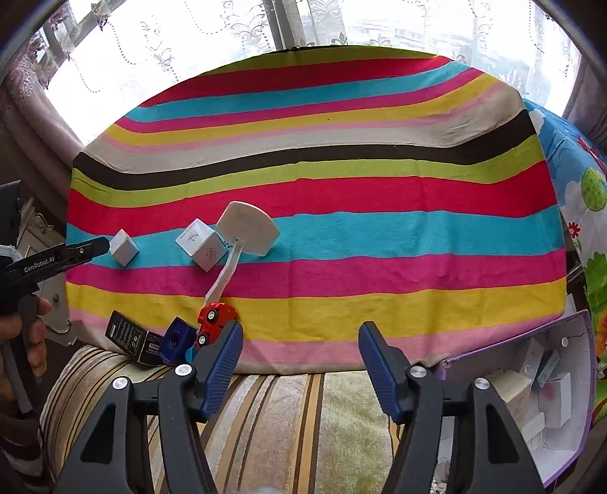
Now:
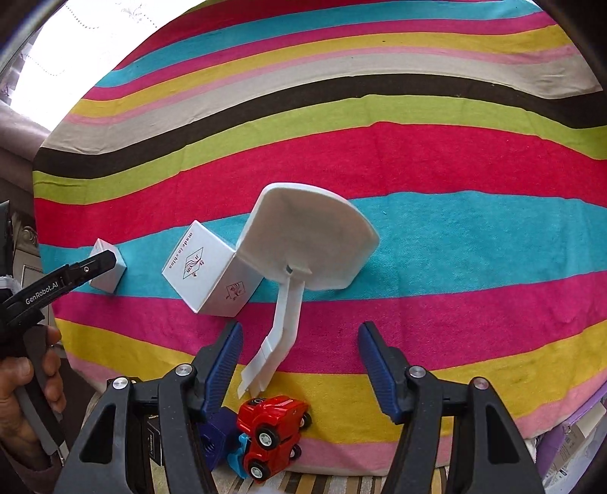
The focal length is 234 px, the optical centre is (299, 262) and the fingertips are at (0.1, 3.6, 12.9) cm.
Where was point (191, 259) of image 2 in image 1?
[192, 234]
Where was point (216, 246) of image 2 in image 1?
[206, 229]
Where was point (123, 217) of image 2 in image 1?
[140, 220]
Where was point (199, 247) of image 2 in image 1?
[198, 229]
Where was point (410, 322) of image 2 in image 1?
[293, 271]
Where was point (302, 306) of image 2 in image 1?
[240, 261]
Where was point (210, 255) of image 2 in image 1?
[202, 232]
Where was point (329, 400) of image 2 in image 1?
[248, 311]
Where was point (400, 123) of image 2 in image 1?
[311, 179]
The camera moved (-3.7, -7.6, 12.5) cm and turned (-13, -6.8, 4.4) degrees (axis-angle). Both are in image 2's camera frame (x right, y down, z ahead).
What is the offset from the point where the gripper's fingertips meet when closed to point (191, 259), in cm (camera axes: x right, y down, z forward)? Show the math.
Match in image 1: (192, 234)
Lens distortion: small
Without the rotation = (192, 234) rotated by (13, 6.8, -4.4) degrees = (216, 188)
Parallax in y = 188 - 259 = -71 px
Pixels from centre = 188 - 262 = -74 px
Depth = (focal length × move down - pixels from centre × move ahead) / parallax = (234 × (-7.6) - (-74) × 12.5) / (-71) = (-1778.4 - (-925)) / (-71) = -853.4 / (-71) = 12.0 cm
Right of the camera ≈ -6.0 cm
Down from the camera ≈ -0.1 cm
Offset = (right, down, depth) - fingertips = (-6.0, -0.1, 12.0) - (0.1, 3.6, 12.9) = (-6.1, -3.7, -0.9) cm
If I closed now, would that point be between the fingertips? no
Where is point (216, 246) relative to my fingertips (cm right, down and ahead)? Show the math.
Match in image 1: (206, 229)
Lens distortion: small
Without the rotation = (206, 229) rotated by (13, 6.8, -4.4) degrees = (228, 181)
Parallax in y = 181 - 246 = -65 px
Pixels from centre = 181 - 262 = -81 px
Depth = (focal length × move down - pixels from centre × move ahead) / parallax = (234 × (-7.6) - (-81) × 12.5) / (-65) = (-1778.4 - (-1012.5)) / (-65) = -765.9 / (-65) = 11.8 cm
Right of the camera ≈ -4.4 cm
Down from the camera ≈ -0.8 cm
Offset = (right, down, depth) - fingertips = (-4.4, -0.8, 11.8) - (0.1, 3.6, 12.9) = (-4.5, -4.4, -1.1) cm
If I closed now, would that point be between the fingertips? no
